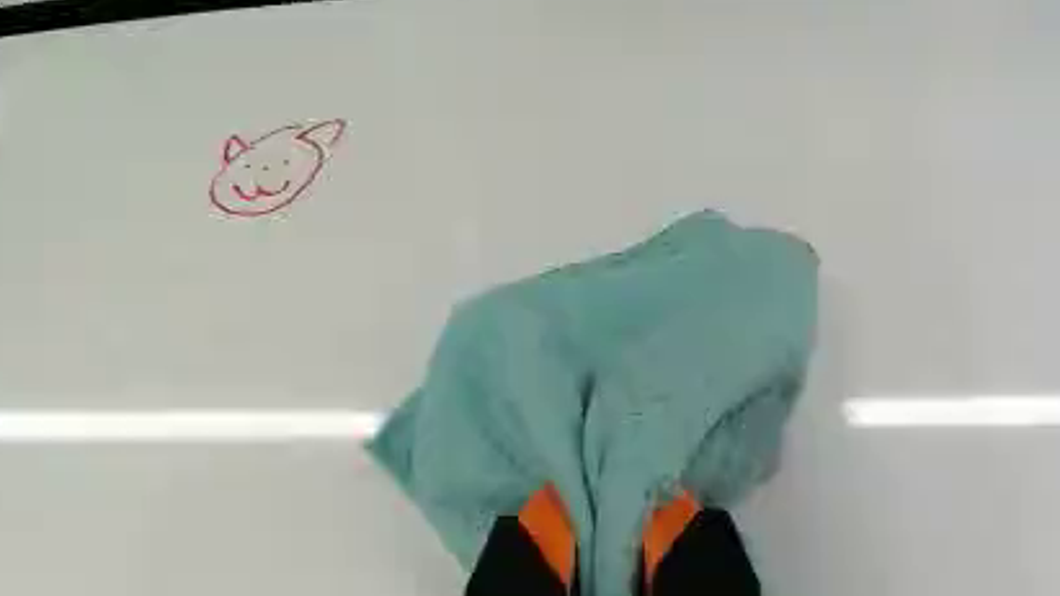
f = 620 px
Operator: Tell me the width of the small red doodle in the real world. (Unit: meters)
Robot: 0.065
Operator: The small red doodle is how far from the camera in meters?
Robot: 0.338
